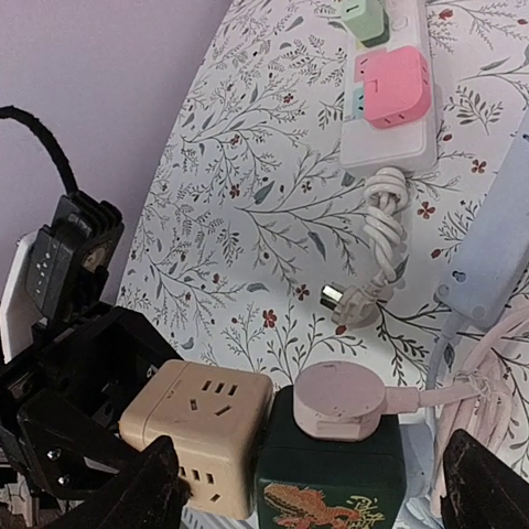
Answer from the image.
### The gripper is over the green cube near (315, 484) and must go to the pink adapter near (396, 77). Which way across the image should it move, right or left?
Right.

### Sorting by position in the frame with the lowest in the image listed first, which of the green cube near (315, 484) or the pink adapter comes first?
The green cube.

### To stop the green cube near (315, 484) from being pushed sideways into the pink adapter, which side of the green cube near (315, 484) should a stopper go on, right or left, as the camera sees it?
Right.

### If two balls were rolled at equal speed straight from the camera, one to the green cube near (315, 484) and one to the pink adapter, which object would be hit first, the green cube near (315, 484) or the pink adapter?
The green cube.

